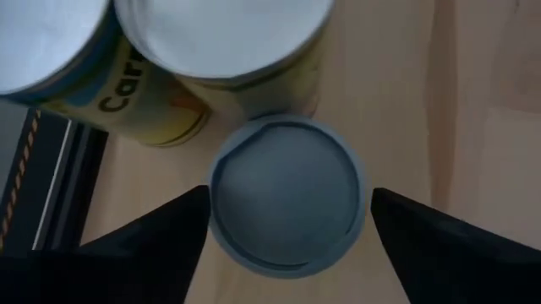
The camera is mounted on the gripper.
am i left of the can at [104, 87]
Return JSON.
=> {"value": false}
